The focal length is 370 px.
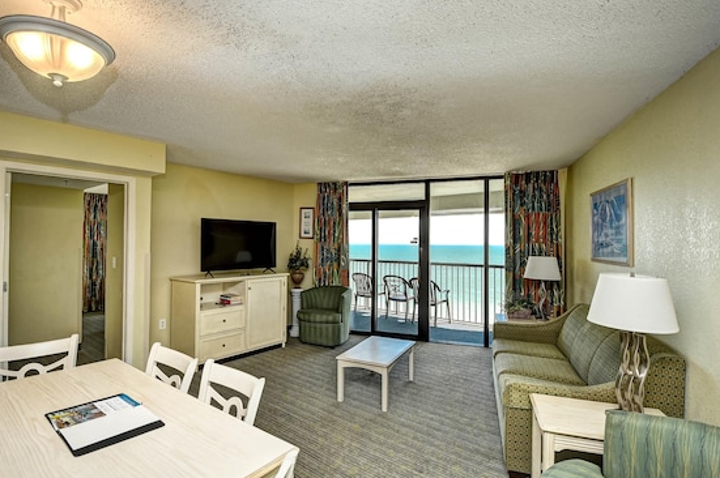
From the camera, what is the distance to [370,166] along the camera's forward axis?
180 inches

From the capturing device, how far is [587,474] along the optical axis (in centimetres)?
167

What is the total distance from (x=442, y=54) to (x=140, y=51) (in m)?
1.50

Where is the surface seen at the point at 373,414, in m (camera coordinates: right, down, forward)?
(0.10, 1.47, 3.13)

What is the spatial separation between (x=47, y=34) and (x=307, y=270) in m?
5.00

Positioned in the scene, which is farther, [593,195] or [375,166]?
[375,166]

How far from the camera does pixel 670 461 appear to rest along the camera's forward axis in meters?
1.54

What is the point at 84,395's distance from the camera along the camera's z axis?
1632 millimetres

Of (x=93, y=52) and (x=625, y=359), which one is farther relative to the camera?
(x=625, y=359)

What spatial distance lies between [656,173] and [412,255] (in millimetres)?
3473

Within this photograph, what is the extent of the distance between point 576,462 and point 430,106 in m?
2.16

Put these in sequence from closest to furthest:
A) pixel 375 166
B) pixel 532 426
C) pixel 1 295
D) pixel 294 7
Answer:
1. pixel 294 7
2. pixel 532 426
3. pixel 1 295
4. pixel 375 166

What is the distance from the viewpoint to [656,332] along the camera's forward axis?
5.93 feet

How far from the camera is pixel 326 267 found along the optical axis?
19.4 feet

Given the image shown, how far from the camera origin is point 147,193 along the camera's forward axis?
3.66m

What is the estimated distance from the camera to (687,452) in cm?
152

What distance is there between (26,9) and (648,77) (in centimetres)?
306

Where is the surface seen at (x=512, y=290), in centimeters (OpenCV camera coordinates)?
(198, 67, 495)

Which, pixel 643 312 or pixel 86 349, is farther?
pixel 86 349

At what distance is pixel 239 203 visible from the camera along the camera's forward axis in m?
5.27

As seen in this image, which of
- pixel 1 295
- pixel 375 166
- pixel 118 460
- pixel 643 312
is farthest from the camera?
pixel 375 166

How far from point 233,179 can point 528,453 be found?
4568 millimetres

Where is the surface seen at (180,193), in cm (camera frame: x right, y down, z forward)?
(-227, -57, 452)
